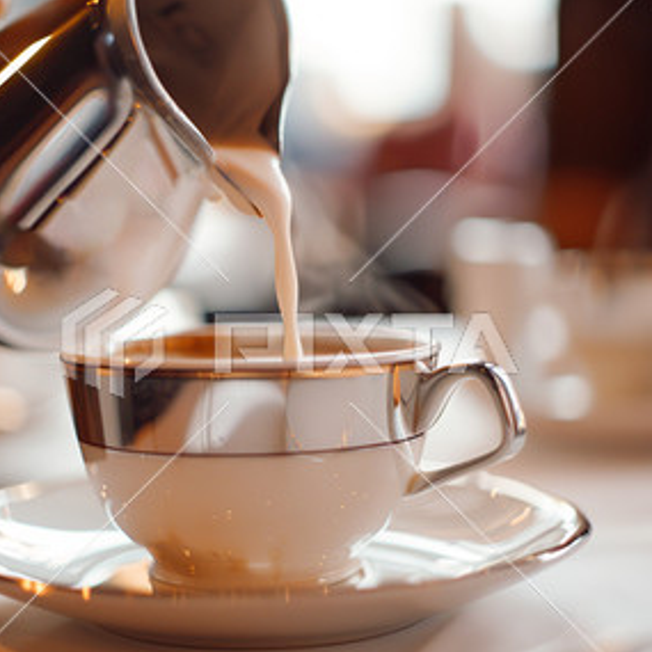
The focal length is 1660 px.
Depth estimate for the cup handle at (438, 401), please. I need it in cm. 39.7 cm
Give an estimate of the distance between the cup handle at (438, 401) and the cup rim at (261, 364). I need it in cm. 4.9 cm
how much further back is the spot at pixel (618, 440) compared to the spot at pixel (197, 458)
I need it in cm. 15.8 cm
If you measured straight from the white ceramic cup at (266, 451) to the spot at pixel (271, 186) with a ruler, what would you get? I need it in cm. 7.7 cm
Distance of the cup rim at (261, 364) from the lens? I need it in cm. 37.3 cm
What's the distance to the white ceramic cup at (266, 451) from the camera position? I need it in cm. 37.2 cm
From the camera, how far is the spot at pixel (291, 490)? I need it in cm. 37.6 cm
